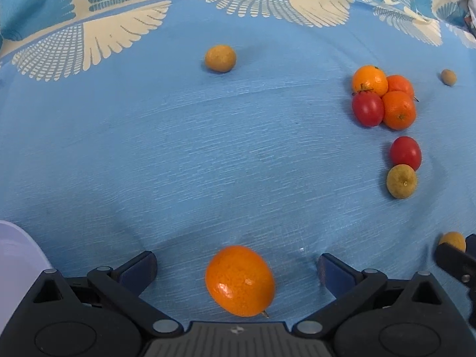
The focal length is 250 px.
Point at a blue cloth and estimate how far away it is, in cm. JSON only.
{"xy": [122, 150], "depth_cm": 17.0}
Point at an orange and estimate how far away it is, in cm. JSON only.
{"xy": [239, 279], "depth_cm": 11.0}
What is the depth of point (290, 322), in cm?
12.7
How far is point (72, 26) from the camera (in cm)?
22.6
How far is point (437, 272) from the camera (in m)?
0.135
